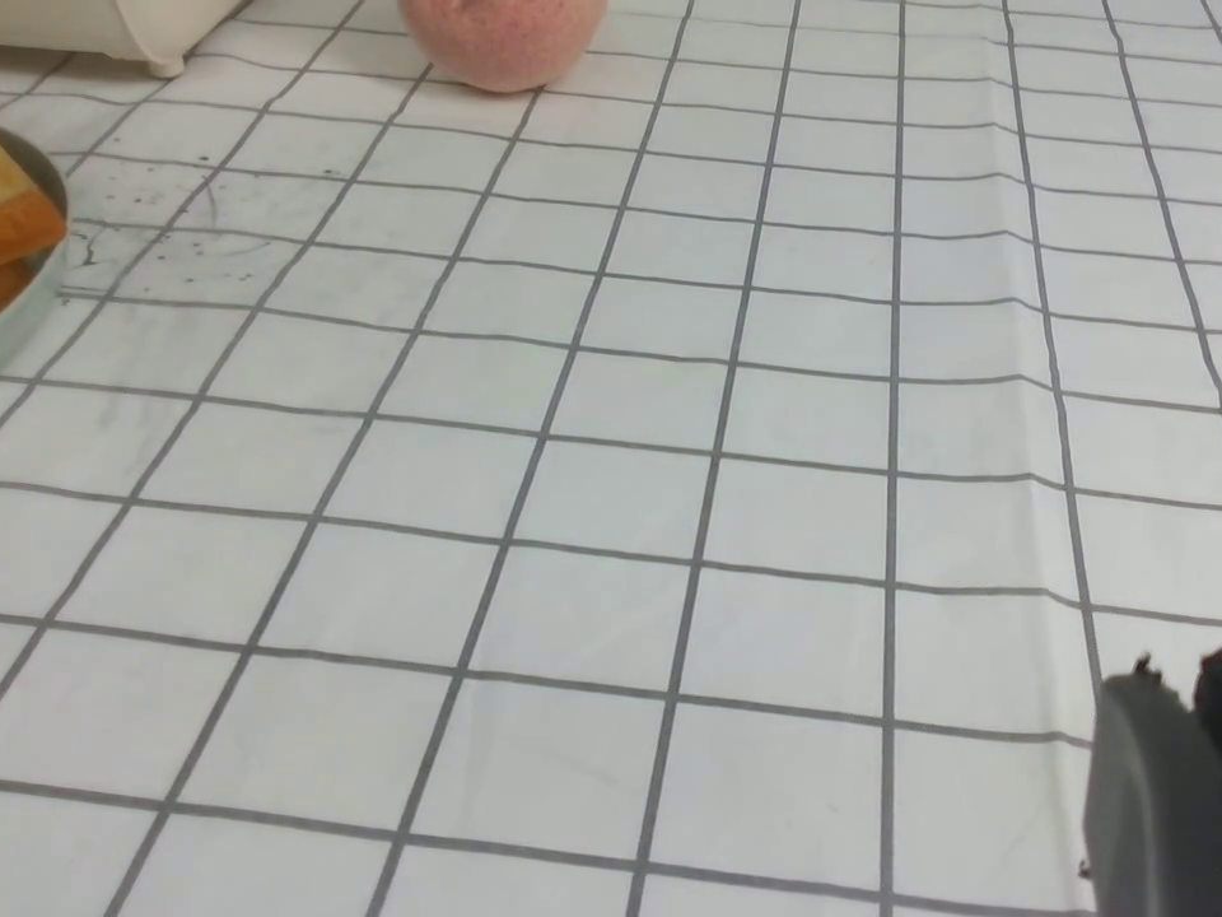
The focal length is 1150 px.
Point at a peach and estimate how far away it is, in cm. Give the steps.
Position in the image: (507, 42)
Opposite edges: (419, 46), (586, 46)
Size in the image = 586 − 419 = 167 px
True size ≈ 6.1 cm
Distance from the camera = focal length × true size ÷ size in the image = 1150 × 6.1 ÷ 167 = 42.0 cm
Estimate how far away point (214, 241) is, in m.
0.368
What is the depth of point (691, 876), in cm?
22.1
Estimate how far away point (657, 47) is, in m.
0.481
